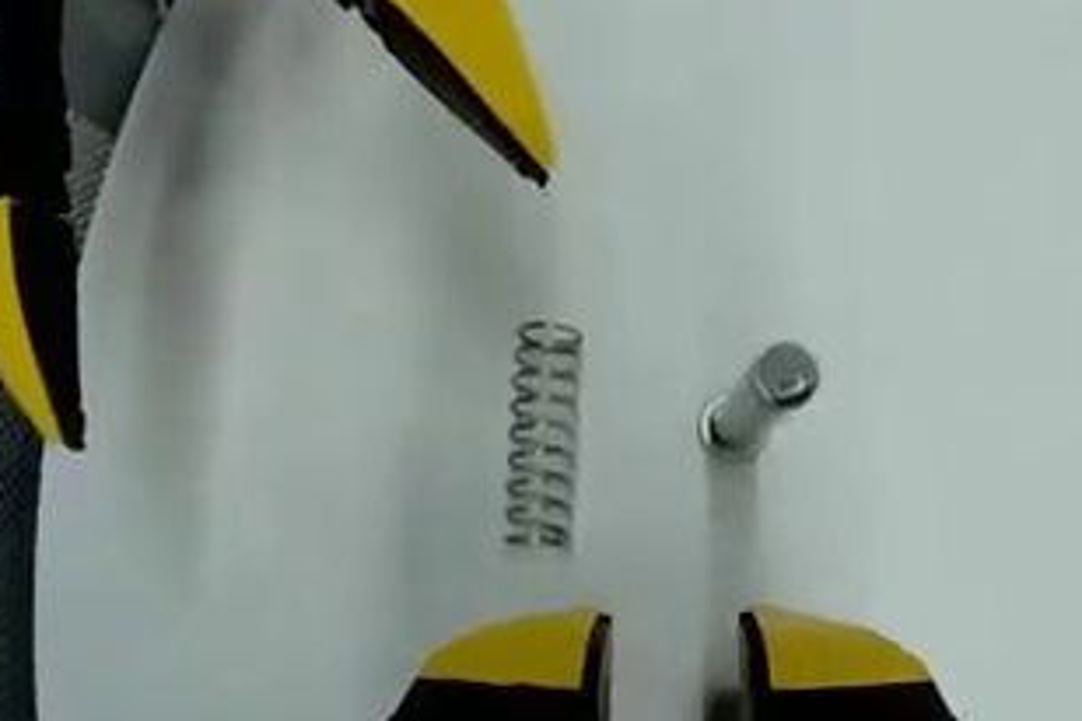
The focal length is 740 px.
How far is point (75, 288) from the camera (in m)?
0.116
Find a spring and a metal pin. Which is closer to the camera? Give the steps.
Spring: at (544, 358), depth: about 17.9 cm
Metal pin: at (779, 383), depth: about 12.0 cm
Compare the depths: 12.0 < 17.9
Closer: metal pin
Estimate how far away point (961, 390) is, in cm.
18.1
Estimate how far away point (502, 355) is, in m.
0.180
